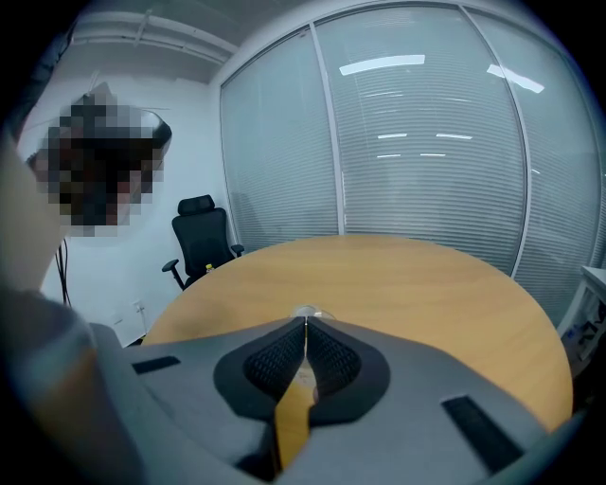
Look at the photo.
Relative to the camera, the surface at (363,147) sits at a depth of 64.2 centimetres.
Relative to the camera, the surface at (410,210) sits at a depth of 62.8 centimetres.
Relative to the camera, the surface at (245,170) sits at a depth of 108.8 centimetres.
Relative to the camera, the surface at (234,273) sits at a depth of 44.8 centimetres.
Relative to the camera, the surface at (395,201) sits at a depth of 65.4 centimetres.
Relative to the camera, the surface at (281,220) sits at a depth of 106.0 centimetres.
